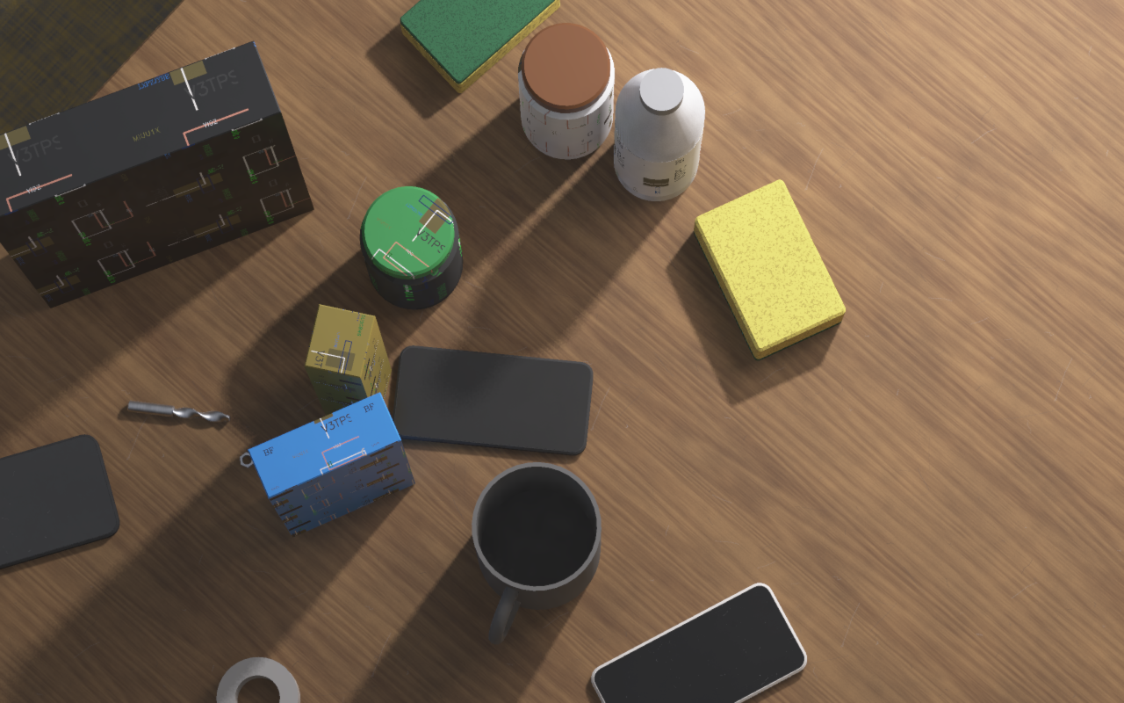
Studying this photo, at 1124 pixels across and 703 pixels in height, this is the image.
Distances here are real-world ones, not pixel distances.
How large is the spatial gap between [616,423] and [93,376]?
38.1 cm

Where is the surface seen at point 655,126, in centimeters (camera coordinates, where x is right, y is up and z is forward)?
(6.4, 15.4, 231.3)

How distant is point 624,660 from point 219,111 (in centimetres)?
50.2

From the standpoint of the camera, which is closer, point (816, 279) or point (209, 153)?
point (209, 153)

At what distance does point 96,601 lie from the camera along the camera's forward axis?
241.7 cm

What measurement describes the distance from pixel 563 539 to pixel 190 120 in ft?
1.421

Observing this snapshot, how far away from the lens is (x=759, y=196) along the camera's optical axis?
95.68 inches

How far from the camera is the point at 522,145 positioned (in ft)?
8.132

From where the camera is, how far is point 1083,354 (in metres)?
2.446

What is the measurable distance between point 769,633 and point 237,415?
41.4cm

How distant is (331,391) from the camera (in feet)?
7.633

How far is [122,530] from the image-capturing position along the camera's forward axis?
95.53 inches

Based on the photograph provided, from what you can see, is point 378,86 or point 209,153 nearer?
point 209,153

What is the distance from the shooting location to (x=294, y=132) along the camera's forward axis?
2482 millimetres

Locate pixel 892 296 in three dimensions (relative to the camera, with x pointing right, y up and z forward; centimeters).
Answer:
(24.0, 4.0, 245.5)

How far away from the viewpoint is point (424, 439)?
243.1cm

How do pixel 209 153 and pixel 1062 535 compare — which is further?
pixel 1062 535
